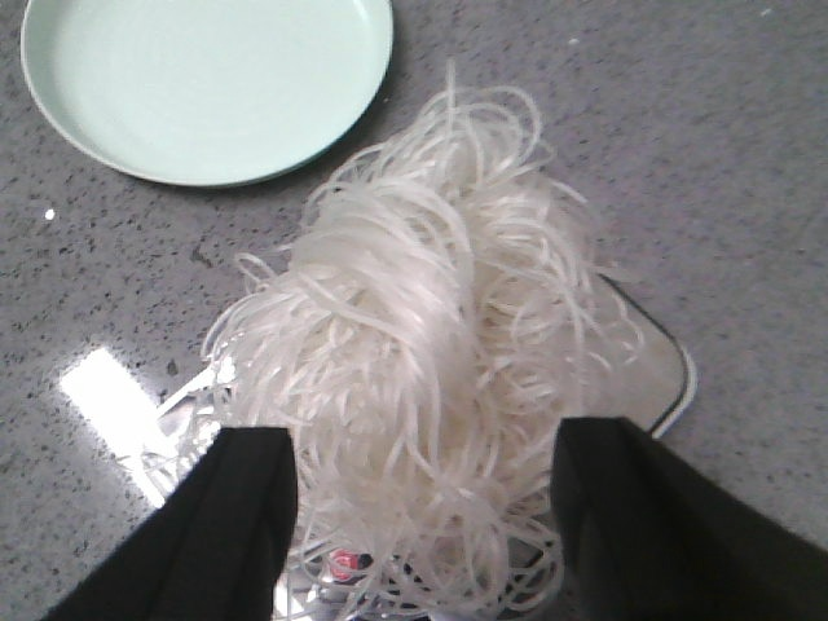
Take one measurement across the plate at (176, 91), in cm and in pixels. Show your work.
True size ≈ 16.2 cm
Edges: (32, 93), (374, 93)
Size in pixels = 374 − 32 = 342 px
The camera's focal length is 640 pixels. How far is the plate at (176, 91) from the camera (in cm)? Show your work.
Depth = focal length × true size ÷ size in pixels = 640 × 16.2 ÷ 342 = 30.3 cm
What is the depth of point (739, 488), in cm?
28.4
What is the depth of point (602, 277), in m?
0.273
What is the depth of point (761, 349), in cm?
30.3
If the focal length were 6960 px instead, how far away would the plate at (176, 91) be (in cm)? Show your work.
Depth = focal length × true size ÷ size in pixels = 6960 × 16.2 ÷ 342 = 329.7 cm
